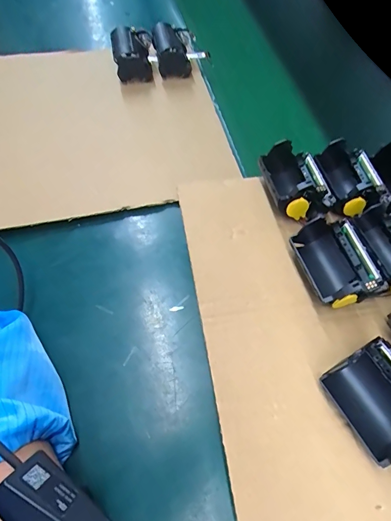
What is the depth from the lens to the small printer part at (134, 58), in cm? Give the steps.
Edges: (127, 26), (127, 83)
Actual size across the view ≈ 7.4 cm
Apparent size = 83 − 26 = 57 px
Focal length ≈ 340 px
Depth = focal length × actual size ÷ apparent size = 340 × 7.4 ÷ 57 = 44.1 cm
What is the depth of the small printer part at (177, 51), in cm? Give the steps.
Edges: (156, 54), (210, 54)
Actual size across the view ≈ 7.4 cm
Apparent size = 210 − 156 = 54 px
Depth = focal length × actual size ÷ apparent size = 340 × 7.4 ÷ 54 = 46.6 cm
